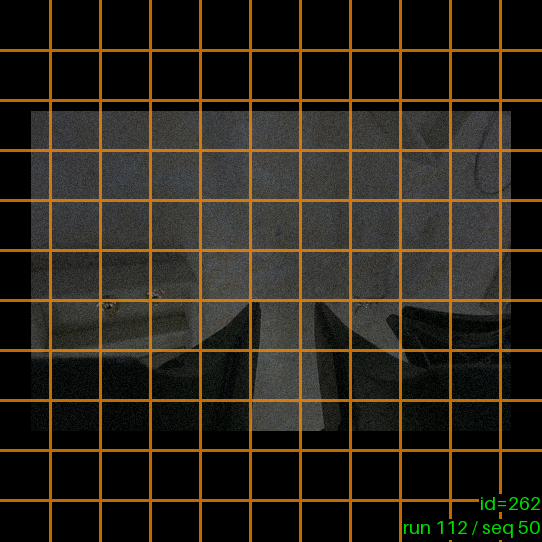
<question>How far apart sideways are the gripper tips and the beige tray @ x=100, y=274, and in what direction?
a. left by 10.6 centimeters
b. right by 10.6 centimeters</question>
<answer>a</answer>
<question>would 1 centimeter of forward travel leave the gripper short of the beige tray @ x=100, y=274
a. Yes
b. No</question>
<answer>a</answer>
